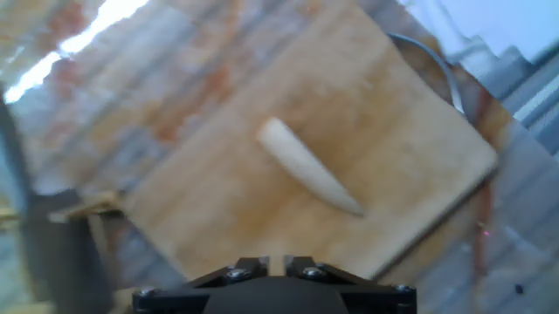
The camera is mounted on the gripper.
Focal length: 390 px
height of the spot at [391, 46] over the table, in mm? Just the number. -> 16
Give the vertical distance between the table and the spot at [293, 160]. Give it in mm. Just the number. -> 41
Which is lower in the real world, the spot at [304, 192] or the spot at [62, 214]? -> spot at [304, 192]
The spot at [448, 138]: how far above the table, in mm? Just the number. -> 17
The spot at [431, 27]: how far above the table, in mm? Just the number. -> 0
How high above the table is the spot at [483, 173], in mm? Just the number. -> 16
